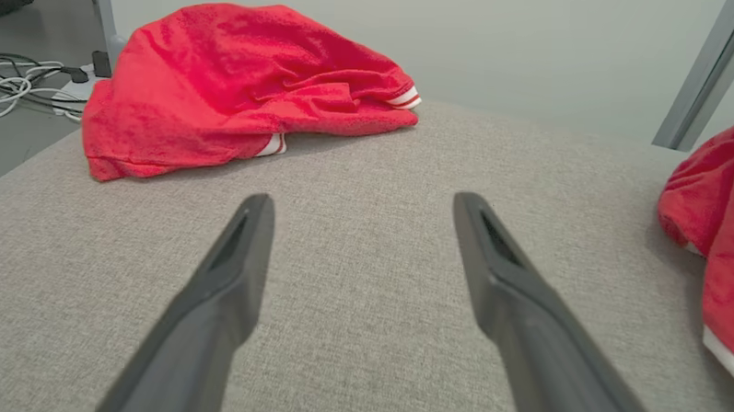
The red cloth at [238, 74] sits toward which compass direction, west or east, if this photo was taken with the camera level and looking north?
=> west
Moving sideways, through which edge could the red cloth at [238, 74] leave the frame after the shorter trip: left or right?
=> left
